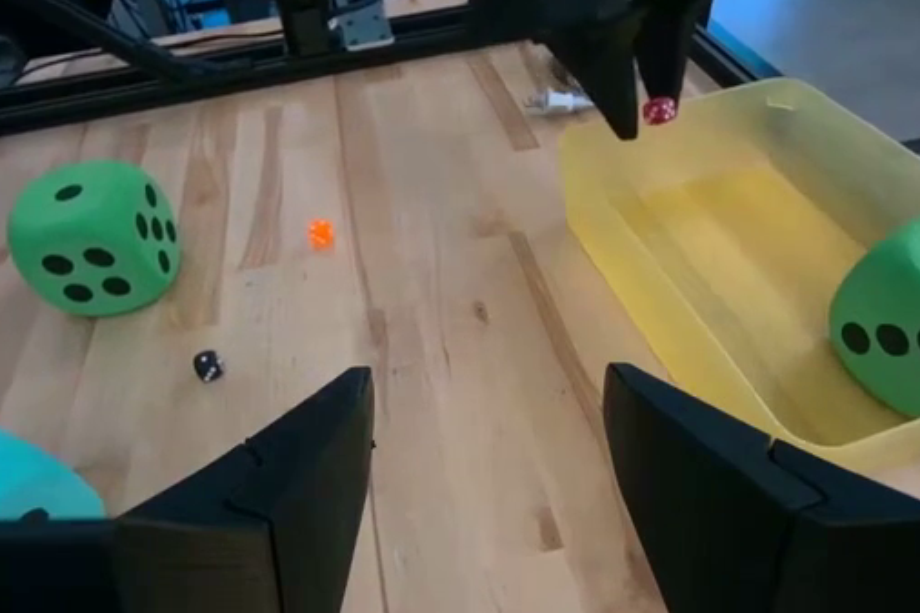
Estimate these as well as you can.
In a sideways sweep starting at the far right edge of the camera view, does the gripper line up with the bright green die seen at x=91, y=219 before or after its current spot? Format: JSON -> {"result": "after"}
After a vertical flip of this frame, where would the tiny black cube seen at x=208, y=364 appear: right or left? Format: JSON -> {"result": "left"}
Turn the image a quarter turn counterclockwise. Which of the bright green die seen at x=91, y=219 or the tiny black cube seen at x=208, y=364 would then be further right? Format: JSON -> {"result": "the tiny black cube"}
